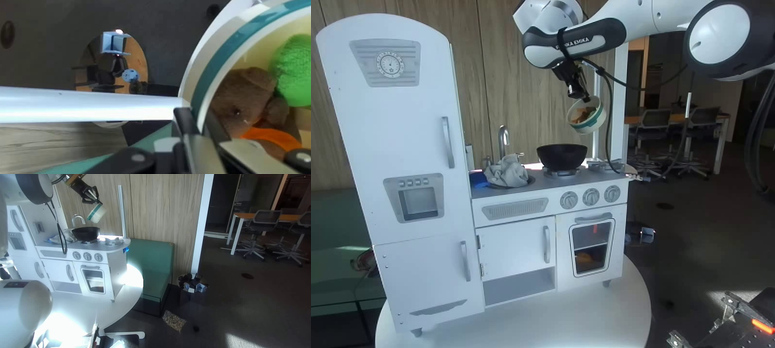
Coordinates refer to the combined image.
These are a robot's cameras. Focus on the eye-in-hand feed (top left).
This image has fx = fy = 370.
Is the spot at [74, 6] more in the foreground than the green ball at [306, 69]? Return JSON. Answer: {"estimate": false}
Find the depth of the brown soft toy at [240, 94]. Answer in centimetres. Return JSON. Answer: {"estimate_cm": 17.9}
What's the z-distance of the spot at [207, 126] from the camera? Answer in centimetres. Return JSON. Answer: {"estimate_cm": 15.1}
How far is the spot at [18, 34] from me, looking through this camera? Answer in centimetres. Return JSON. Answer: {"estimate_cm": 281.3}
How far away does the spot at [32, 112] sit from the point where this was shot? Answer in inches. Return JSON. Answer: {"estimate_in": 10.1}
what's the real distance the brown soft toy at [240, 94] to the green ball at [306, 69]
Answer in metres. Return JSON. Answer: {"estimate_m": 0.032}
